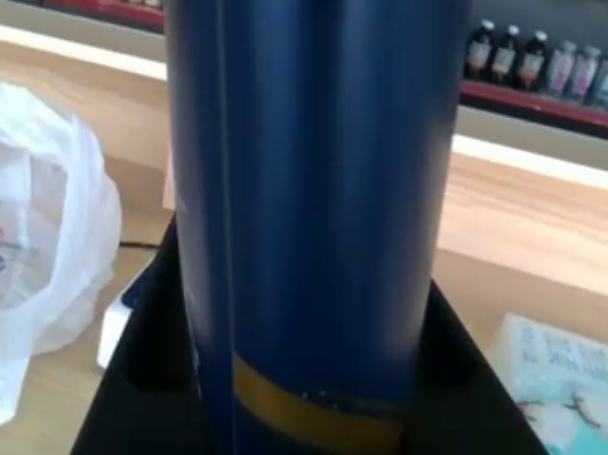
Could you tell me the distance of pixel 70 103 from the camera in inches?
31.24

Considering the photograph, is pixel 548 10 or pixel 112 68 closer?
pixel 112 68

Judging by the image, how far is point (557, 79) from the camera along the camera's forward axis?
2.13 metres

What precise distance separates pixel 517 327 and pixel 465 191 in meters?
0.21

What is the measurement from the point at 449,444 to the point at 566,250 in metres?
0.71

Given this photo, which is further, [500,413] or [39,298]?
[39,298]

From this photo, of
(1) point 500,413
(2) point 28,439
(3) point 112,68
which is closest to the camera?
(1) point 500,413

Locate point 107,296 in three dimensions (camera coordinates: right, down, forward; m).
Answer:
(-0.184, 0.065, 0.543)

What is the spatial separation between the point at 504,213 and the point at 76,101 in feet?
1.87

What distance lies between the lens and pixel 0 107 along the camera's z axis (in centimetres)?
51.0

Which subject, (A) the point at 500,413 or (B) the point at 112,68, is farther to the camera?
(B) the point at 112,68

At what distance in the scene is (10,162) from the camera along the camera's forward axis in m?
0.57

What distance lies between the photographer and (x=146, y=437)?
0.07 meters

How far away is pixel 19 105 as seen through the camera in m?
0.51

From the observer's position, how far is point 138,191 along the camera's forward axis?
2.458ft

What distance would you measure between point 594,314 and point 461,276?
0.460 feet

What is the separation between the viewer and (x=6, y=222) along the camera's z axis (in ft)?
1.85

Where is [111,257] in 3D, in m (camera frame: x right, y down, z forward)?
(-0.166, 0.026, 0.500)

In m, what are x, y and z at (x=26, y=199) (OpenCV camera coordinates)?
(-0.288, -0.029, 0.594)

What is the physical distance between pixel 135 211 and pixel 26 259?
195 millimetres

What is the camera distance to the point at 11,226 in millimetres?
562

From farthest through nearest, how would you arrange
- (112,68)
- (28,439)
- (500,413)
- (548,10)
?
1. (548,10)
2. (112,68)
3. (28,439)
4. (500,413)

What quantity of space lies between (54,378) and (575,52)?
2111 mm
